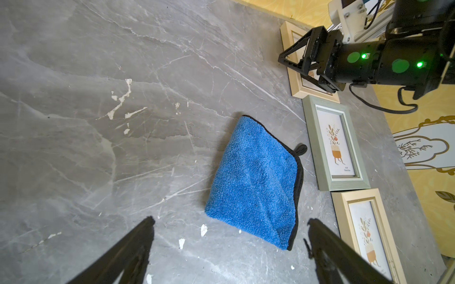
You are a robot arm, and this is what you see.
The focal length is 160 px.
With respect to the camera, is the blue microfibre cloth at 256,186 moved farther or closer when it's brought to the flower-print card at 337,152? farther
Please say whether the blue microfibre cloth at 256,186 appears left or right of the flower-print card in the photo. left
